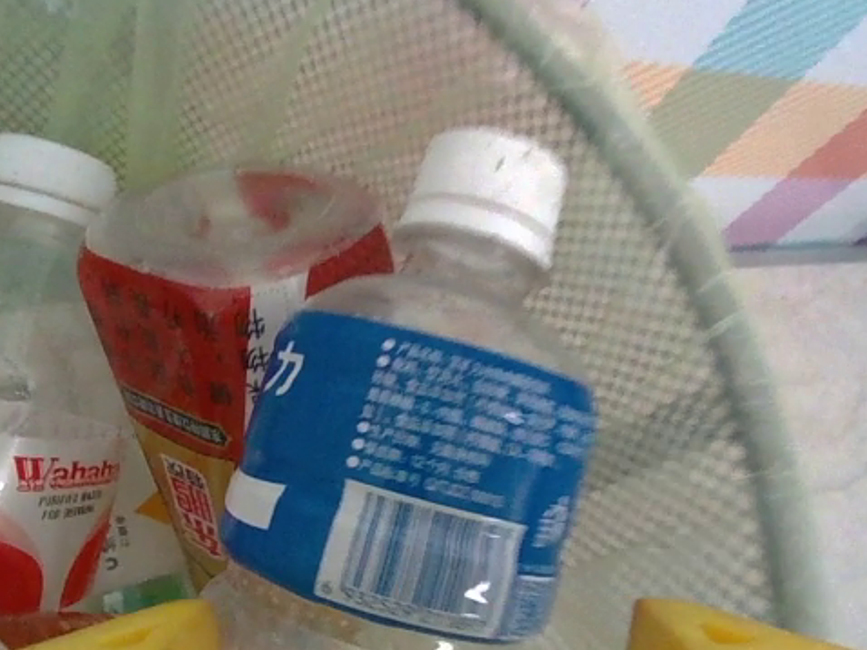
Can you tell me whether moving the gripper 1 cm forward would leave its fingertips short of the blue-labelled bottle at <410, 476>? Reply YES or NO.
YES
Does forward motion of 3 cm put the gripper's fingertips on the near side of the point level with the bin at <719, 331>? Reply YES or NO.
YES
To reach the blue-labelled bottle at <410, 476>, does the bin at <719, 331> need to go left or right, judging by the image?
left
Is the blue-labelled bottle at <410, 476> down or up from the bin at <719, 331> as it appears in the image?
down
